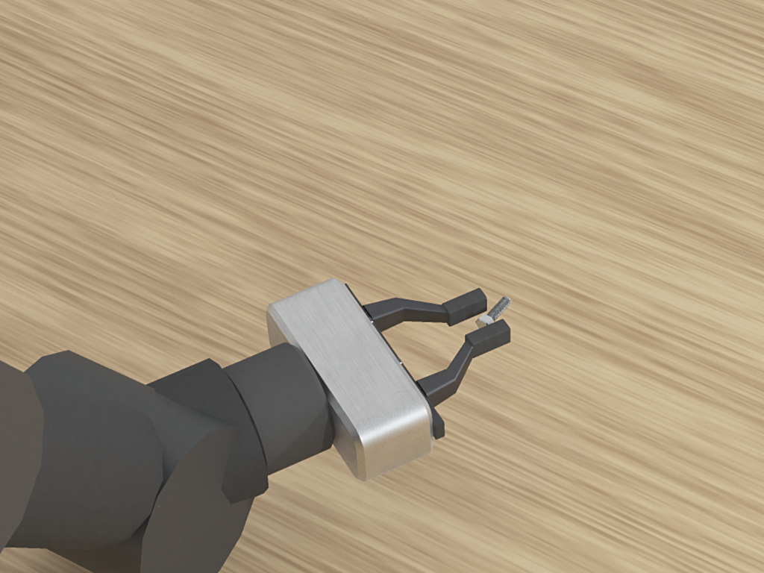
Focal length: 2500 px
Operator: In this photo, does the bolt at x=494, y=312 lie less than 0.6 m from the point the shot was taken from?
Robot: No.
Operator: Is it the case that the spot at x=36, y=442 lies farther from the camera than the spot at x=54, y=364?
Robot: No.
Operator: Camera-to-spot at x=116, y=147 range?
Robot: 1.69 m.
Operator: What distance separates the spot at x=332, y=355 from the camera?
Robot: 1.35 m.
